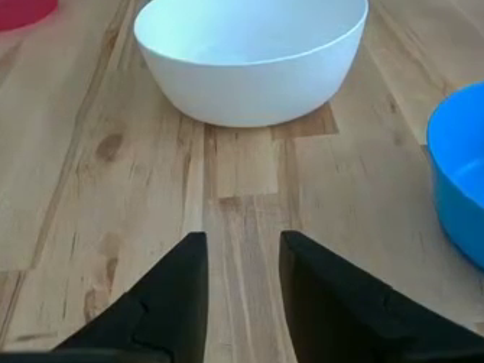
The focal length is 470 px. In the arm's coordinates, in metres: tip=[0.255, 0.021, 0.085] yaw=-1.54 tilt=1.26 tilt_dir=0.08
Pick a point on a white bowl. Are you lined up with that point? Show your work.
White bowl: at (250, 38)
Going straight down, the gripper lands: below the image
Offset right in the image ≈ 0.019 m
Offset up in the image ≈ 0.307 m
Image right, in the arm's axes = (cos(yaw), sin(yaw)) = (cos(-1.54), sin(-1.54)) = (0.031, -1.000)
Image up, in the arm's axes = (-sin(yaw), cos(yaw)) = (1.000, 0.031)
Move = offset right × image right + offset up × image up = 0.019 × (0.031, -1.000) + 0.307 × (1.000, 0.031) = (0.308, -0.009) m
New position = tip + move = (0.255, 0.021) + (0.308, -0.009) = (0.563, 0.012) m
Length of the move = √(0.308² + (-0.009)²) = 0.308 m
Lined up (within 0.02 m)? 0.308 ≥ 0.02, so no
